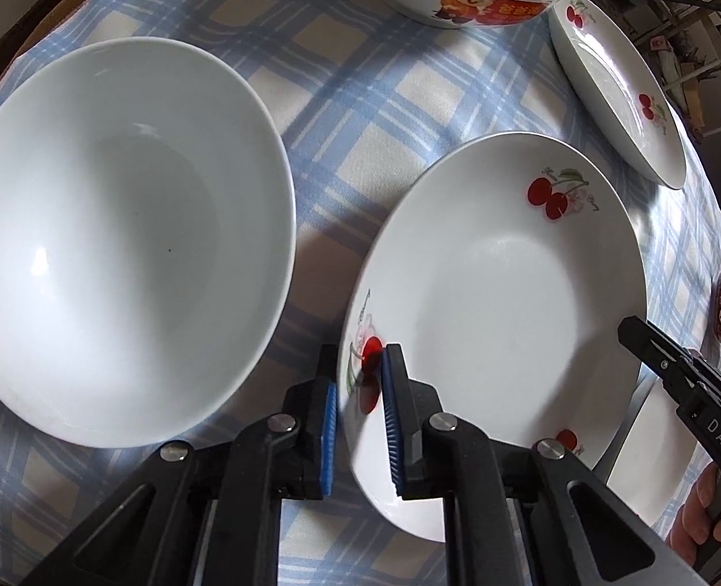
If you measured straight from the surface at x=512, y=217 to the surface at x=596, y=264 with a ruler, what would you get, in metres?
0.067 metres

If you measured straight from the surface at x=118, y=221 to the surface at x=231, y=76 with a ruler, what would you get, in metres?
0.068 metres

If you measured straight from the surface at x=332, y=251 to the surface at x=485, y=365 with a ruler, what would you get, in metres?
0.081 metres

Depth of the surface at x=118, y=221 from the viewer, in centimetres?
10.3 centimetres

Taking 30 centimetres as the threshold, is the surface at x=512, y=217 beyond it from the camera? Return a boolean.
false

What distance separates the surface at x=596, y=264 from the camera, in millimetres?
160 millimetres

